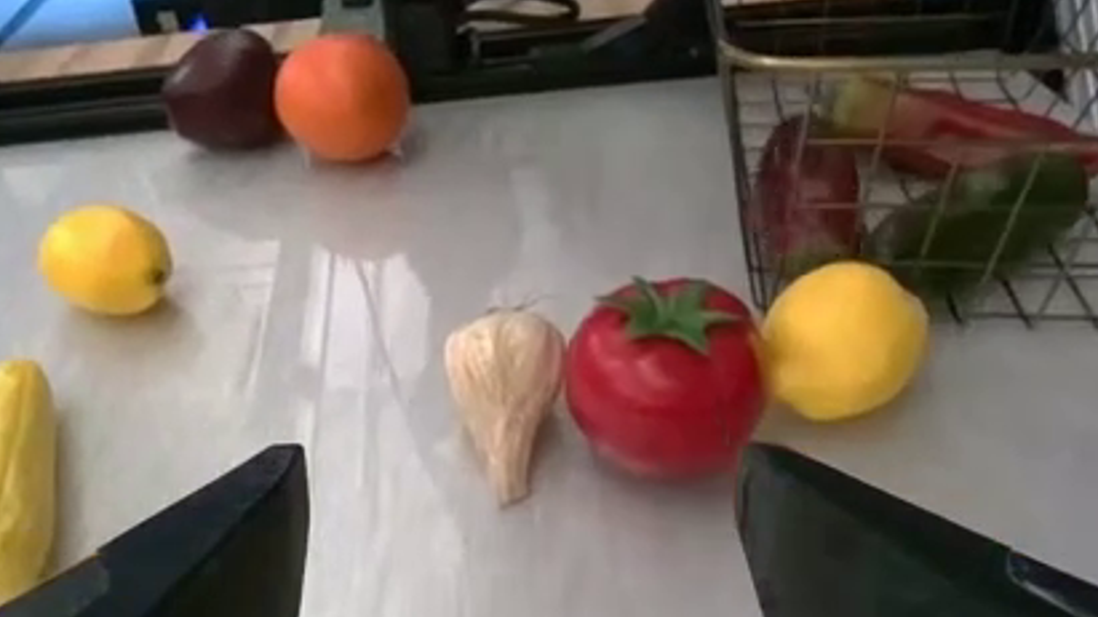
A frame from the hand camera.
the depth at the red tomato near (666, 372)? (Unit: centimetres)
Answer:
about 27.2 centimetres
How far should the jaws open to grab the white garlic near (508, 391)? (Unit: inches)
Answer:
about 1.4 inches
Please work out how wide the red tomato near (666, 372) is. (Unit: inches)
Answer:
about 2.5 inches
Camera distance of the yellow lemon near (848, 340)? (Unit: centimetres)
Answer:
about 29.6 centimetres
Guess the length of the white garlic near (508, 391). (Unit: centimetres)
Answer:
about 7.1 centimetres
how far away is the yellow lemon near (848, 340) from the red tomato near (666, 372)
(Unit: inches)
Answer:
about 2.9 inches
